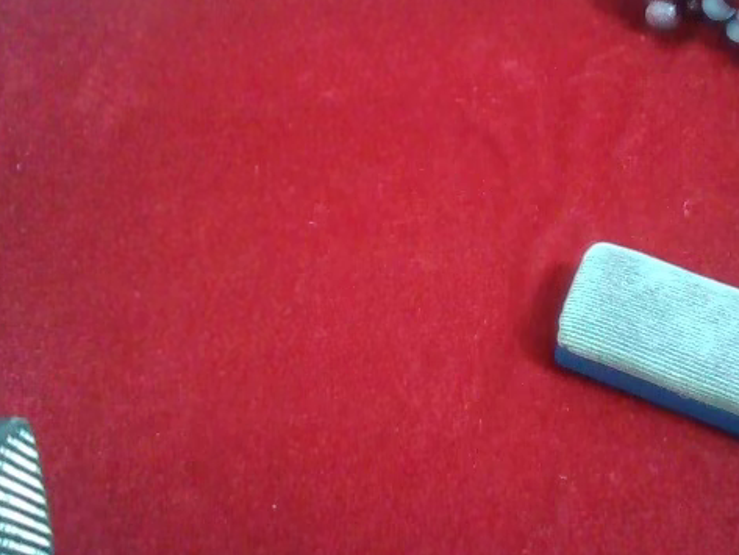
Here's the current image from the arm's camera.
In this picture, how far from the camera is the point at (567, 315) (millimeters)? 393
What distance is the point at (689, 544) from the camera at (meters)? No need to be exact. 0.37
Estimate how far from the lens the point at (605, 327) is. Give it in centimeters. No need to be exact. 39
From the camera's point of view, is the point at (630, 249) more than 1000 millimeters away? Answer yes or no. No.
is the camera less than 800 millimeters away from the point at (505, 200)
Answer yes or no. Yes.
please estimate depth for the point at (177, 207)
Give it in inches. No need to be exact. 18
